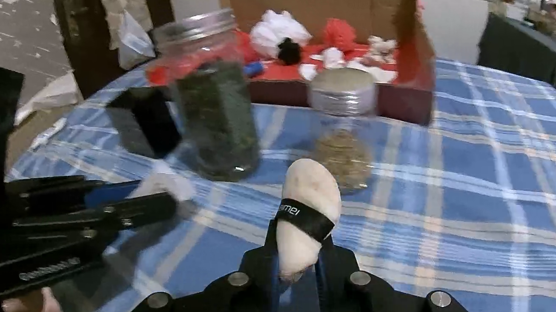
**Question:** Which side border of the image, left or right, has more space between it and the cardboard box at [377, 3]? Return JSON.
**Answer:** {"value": "left"}

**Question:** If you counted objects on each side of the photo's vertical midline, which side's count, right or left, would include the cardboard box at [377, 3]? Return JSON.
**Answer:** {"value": "right"}

